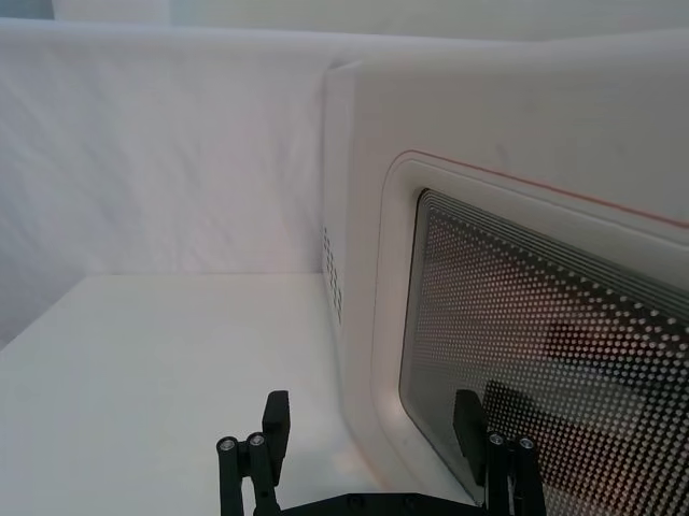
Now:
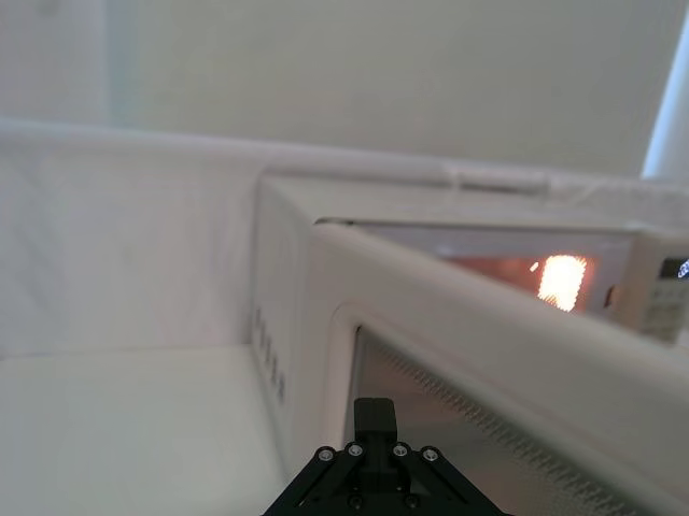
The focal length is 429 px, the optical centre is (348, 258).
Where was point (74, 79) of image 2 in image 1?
out of view
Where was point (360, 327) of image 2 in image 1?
[423, 191]
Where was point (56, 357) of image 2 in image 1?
[126, 276]
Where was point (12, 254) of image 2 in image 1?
[78, 166]
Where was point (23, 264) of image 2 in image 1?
[88, 178]
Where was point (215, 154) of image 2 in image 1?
[276, 46]
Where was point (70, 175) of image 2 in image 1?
[125, 78]
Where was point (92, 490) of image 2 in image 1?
[134, 402]
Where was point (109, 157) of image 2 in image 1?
[162, 54]
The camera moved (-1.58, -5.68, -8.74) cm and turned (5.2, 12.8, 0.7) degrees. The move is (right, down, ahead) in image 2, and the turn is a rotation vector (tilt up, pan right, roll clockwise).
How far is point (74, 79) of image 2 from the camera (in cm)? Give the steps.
In image 1: out of view, so can't triangulate
Depth ≈ 56.4 cm
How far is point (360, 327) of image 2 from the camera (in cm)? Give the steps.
In image 1: (423, 191)
Lens distortion: small
With the camera's turn undone = (423, 191) rotated by (-5.2, -12.8, -0.7) degrees = (326, 231)
Shift in y = 231 − 327 = -96 px
Pixels from centre = 231 − 258 = -27 px
Depth = (focal length × move down − pixels from centre × move ahead) / shift = (429 × (-5.68) − (-27) × (-8.74)) / (-96) = (-2436.72 − 235.98) / (-96) = -2672.7 / (-96) = 27.8 cm
